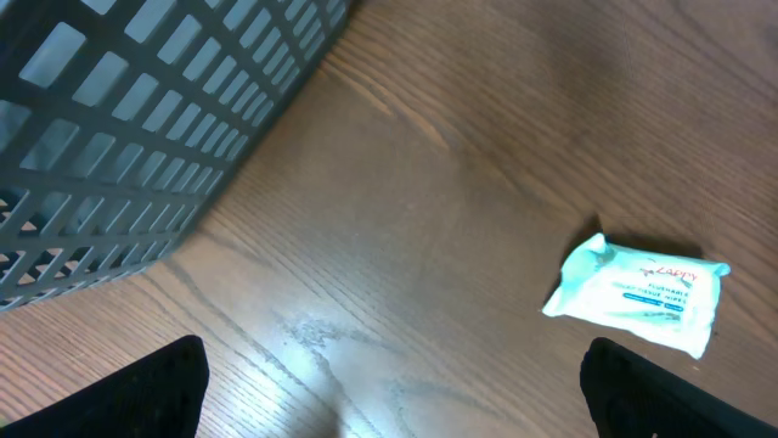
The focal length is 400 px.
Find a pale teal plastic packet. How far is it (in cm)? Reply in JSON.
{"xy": [644, 292], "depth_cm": 33.0}
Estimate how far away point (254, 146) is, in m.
0.373
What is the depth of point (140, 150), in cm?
22.1
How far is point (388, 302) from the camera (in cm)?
36.8
